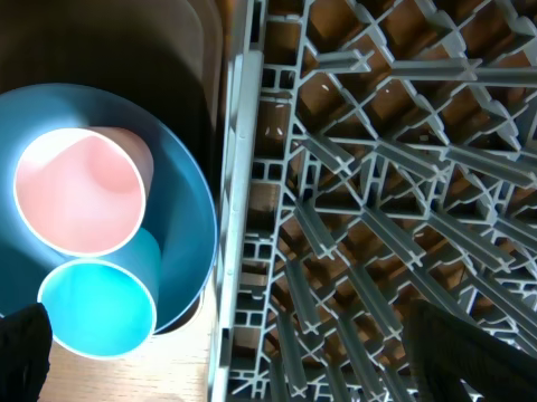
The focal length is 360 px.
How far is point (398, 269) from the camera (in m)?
0.312
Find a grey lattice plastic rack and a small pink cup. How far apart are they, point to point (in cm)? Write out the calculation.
Grey lattice plastic rack: pixel (402, 165), depth ~ 26.0 cm
Small pink cup: pixel (85, 166), depth ~ 27.2 cm
Difference in the image plane ~ 23.2 cm
Depth difference = 27.2 - 26.0 = 1.2 cm
Total distance = sqrt(difference in the image plane**2 + depth difference**2) = sqrt(23.2**2 + 1.2**2) = 23.2 cm
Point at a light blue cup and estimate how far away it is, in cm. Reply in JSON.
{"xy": [99, 292], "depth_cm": 28.1}
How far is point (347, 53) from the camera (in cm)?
24.5
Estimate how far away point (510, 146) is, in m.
0.265
